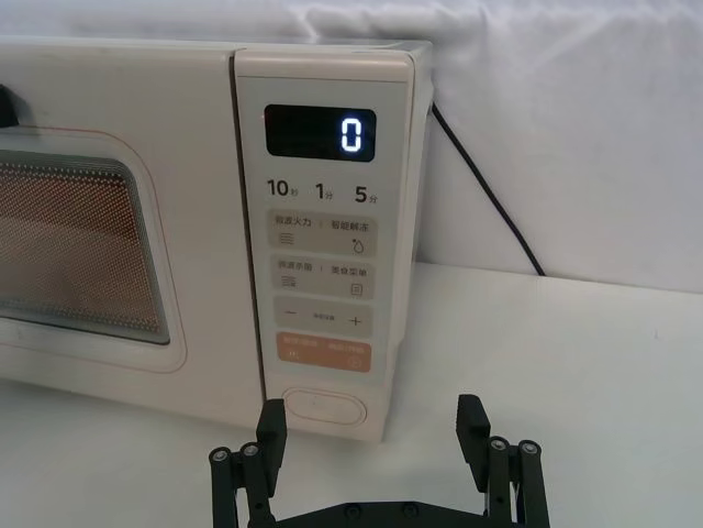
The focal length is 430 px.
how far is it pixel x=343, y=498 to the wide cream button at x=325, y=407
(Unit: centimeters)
approx. 5.9 centimeters
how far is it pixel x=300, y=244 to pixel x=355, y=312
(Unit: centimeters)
approx. 5.0 centimeters
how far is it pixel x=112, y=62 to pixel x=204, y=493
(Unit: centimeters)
approx. 25.6 centimeters
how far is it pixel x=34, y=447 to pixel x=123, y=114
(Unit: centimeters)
approx. 24.8 centimeters
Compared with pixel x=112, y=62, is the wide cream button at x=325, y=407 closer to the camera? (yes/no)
no
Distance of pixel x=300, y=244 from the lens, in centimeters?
approx. 23.1 centimeters
